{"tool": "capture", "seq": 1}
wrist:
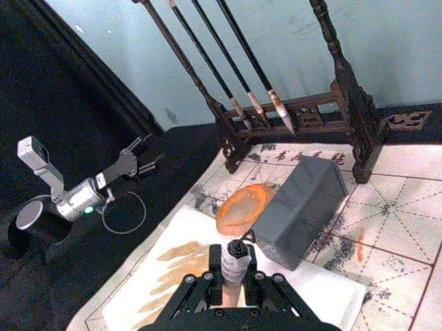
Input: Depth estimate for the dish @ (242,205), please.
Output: 0.424 m
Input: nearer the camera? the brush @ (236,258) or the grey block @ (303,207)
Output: the brush
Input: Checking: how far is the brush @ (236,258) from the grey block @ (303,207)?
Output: 0.181 m
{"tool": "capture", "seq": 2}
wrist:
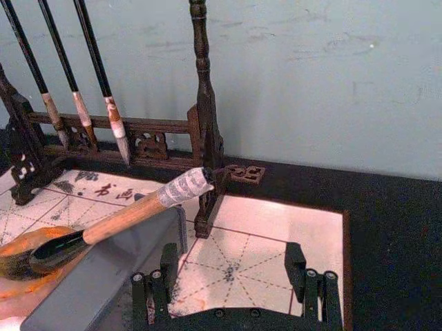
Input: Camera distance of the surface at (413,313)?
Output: 0.208 m
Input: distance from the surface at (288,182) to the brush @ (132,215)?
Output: 0.229 m
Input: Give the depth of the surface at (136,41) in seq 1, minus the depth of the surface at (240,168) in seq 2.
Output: 0.381 m
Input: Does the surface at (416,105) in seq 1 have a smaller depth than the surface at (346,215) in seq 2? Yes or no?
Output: no
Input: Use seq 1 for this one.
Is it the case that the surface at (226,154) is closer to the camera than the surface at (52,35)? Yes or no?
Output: yes
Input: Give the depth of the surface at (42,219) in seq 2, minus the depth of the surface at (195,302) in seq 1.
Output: 0.211 m
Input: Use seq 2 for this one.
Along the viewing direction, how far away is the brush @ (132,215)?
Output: 0.174 m
